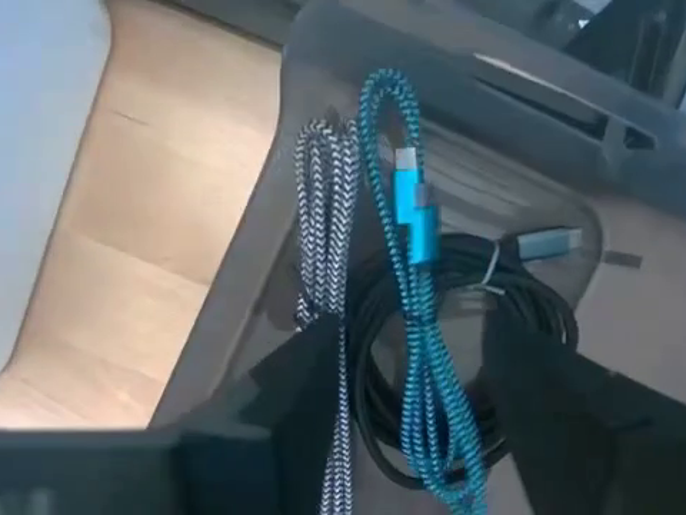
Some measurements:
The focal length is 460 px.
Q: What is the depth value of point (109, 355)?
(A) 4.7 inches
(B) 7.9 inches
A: B
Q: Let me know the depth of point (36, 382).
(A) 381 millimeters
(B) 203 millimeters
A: B
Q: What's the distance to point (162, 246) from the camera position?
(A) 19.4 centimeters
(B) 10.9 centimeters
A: A
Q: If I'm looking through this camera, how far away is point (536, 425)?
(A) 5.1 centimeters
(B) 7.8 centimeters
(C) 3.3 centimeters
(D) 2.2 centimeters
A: B
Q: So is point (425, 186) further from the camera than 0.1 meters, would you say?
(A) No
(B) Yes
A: B
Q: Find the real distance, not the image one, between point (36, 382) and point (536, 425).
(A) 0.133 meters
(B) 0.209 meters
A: B
